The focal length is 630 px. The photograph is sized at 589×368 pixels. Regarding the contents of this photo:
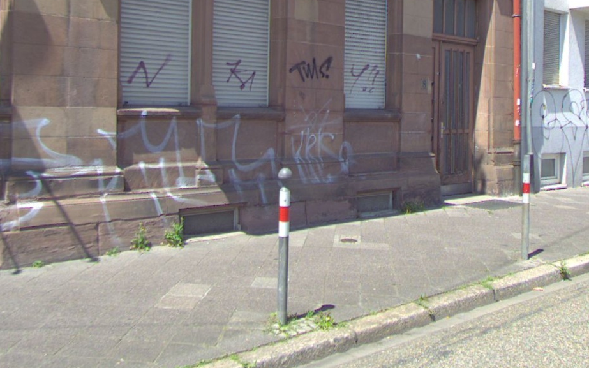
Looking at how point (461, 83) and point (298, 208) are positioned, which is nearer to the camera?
point (298, 208)

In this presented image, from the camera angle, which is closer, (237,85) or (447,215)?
(237,85)

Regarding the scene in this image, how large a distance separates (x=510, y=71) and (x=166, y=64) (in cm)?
648

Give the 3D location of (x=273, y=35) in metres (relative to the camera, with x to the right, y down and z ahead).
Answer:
(-0.26, -1.77, 7.73)

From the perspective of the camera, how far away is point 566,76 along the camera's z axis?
1219cm

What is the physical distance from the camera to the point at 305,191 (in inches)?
310

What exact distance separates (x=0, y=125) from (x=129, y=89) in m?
1.40

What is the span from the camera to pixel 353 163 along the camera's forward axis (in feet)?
28.1

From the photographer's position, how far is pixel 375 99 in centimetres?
912

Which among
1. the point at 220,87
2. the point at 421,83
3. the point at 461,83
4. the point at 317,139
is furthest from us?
the point at 461,83

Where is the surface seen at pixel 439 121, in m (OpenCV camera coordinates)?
(2.35, -0.97, 10.17)

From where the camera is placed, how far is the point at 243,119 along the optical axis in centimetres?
738

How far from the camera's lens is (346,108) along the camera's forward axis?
8.57 metres

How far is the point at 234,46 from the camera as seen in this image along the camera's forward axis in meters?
7.48

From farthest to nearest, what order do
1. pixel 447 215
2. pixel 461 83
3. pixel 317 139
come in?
pixel 461 83
pixel 447 215
pixel 317 139

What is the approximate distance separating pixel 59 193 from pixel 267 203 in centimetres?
243

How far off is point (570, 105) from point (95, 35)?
9.55 meters

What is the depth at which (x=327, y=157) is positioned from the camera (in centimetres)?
823

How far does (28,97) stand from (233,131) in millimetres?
2302

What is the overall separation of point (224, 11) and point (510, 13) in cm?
576

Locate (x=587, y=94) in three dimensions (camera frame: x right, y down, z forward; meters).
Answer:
(5.93, -1.75, 12.61)

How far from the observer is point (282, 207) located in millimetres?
7623

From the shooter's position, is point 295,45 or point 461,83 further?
point 461,83
